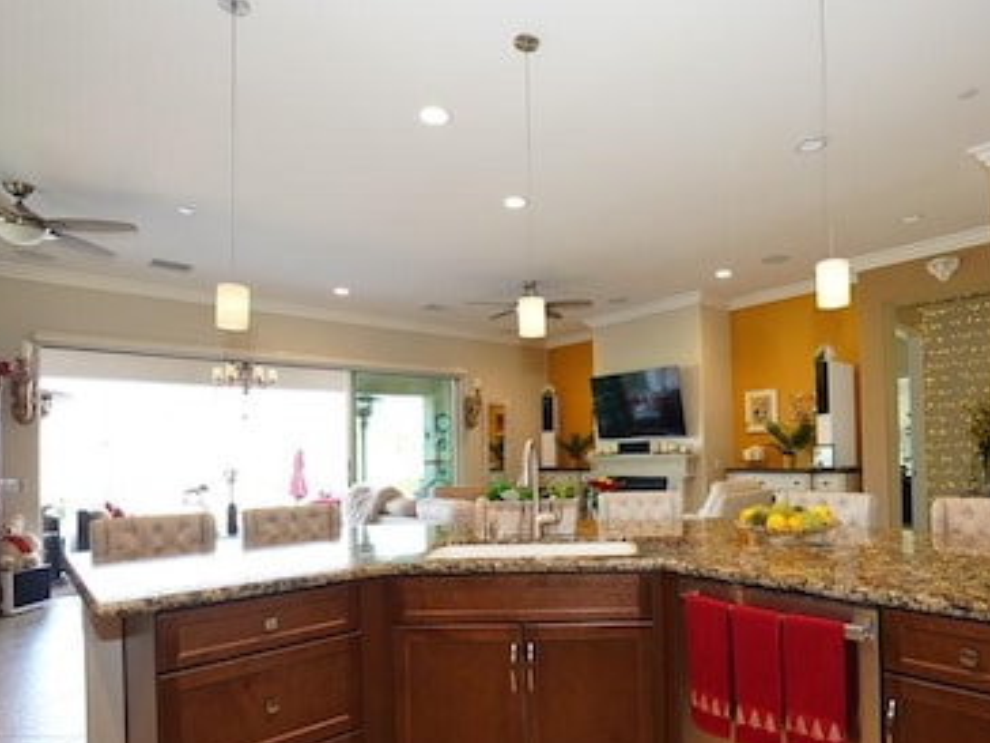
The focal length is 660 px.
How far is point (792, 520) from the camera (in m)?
2.40
